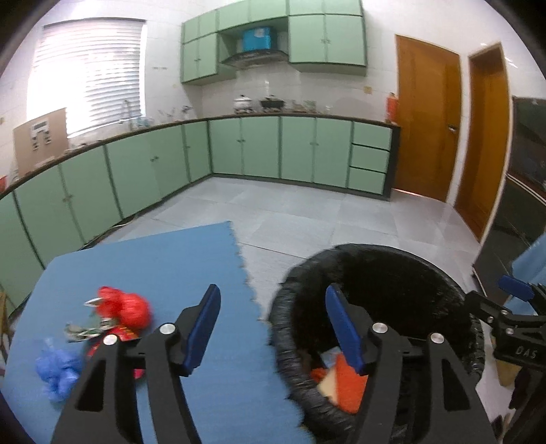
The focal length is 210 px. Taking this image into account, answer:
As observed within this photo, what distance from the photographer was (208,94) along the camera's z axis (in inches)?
90.16

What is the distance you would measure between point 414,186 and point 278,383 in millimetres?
2481

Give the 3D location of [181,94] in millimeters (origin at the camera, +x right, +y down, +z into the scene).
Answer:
(-1147, -1738, 2010)

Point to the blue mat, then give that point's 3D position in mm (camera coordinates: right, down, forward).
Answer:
(164, 266), at (-191, 58, 329)

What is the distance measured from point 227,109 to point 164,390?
9.387ft

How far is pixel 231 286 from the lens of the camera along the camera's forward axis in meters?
0.293

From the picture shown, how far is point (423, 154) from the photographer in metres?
1.726

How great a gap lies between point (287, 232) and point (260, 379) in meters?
1.172

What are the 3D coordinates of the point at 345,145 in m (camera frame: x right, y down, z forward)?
(0.634, -0.780, 1.659)

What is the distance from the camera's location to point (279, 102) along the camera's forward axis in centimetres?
181.0

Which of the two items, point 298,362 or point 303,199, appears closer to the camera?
point 298,362

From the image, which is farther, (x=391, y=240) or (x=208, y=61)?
(x=208, y=61)

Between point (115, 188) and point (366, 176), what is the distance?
2122 millimetres

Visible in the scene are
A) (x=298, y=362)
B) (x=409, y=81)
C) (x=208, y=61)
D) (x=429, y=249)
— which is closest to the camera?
(x=298, y=362)

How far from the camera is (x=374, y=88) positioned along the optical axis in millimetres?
1607

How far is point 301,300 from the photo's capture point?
0.256 m

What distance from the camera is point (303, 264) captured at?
0.302 metres

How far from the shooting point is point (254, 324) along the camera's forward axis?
236 mm
